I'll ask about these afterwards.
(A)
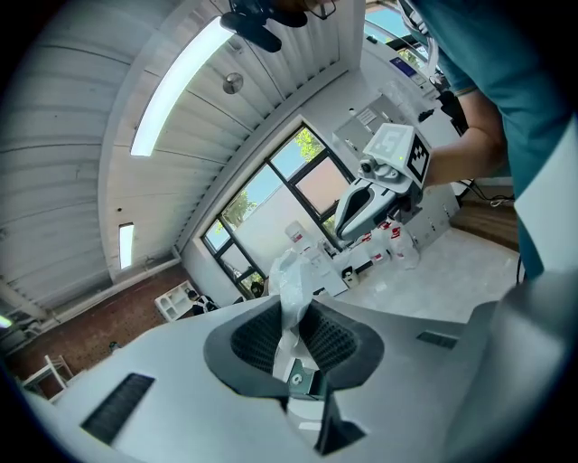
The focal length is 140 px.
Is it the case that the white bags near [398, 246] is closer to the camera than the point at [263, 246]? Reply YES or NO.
YES
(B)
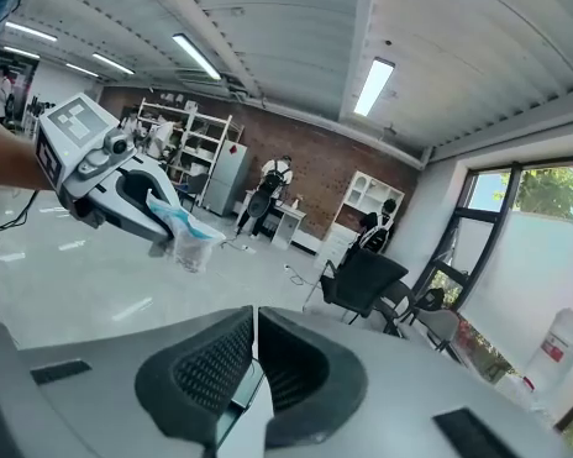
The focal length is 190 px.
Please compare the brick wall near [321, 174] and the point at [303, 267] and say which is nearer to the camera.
point at [303, 267]
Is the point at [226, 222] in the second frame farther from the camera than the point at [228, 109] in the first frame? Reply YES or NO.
YES
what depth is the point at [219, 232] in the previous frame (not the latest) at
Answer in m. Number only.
3.54
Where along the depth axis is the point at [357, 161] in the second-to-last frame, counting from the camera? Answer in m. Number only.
1.60
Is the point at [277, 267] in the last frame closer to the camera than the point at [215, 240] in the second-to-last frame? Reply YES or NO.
YES
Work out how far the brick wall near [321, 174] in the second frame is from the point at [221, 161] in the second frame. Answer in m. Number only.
2.21
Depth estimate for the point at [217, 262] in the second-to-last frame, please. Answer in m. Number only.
3.64
